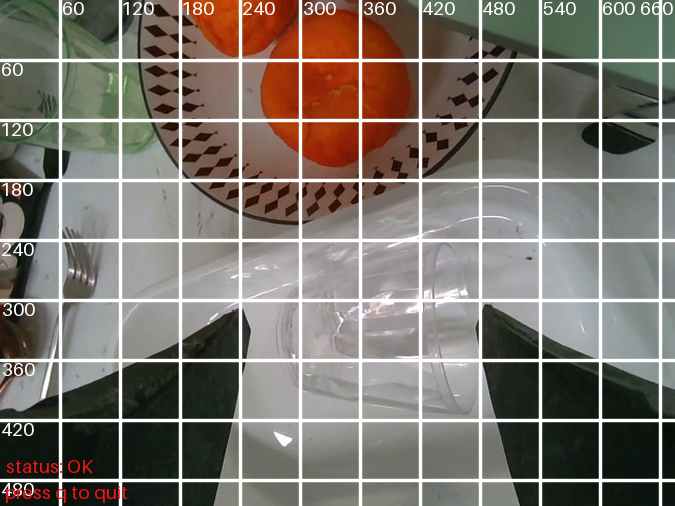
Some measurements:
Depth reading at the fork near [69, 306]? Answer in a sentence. Along the camera's viewing axis, the fork near [69, 306] is 12 inches out.
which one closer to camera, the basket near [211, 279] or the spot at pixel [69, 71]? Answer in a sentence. The basket near [211, 279] and the spot at pixel [69, 71] differ in depth, and the closer of them is the spot at pixel [69, 71].
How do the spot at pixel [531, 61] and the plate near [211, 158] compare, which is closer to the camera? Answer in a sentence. When the spot at pixel [531, 61] and the plate near [211, 158] are compared by distance to the camera, the closer is the spot at pixel [531, 61].
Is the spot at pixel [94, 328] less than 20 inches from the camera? Yes
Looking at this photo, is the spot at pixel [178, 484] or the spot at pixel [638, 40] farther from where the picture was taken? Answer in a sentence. In this photo, of the spot at pixel [178, 484] and the spot at pixel [638, 40], the more distant one is the spot at pixel [638, 40].
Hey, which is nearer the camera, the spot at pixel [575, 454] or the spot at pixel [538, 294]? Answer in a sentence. Out of the spot at pixel [575, 454] and the spot at pixel [538, 294], closest to the camera is the spot at pixel [575, 454].
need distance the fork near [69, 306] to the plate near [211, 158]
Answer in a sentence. The distance separating the fork near [69, 306] and the plate near [211, 158] is roughly 7 inches.
